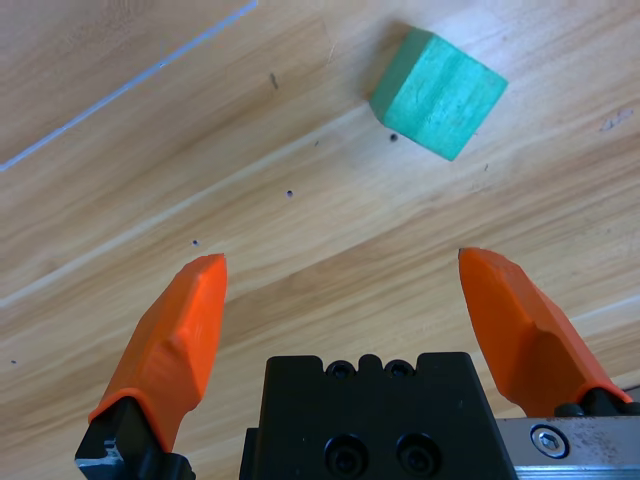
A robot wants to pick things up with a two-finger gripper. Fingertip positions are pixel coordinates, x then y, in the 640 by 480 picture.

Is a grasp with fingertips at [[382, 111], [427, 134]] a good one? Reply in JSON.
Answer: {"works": false, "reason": "too_narrow"}

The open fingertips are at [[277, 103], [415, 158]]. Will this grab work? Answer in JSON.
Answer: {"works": false, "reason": "slips"}

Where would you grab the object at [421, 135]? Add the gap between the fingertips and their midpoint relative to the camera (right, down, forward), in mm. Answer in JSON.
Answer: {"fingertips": [[394, 160], [472, 5]], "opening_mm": 78, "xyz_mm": [54, -75, 193]}

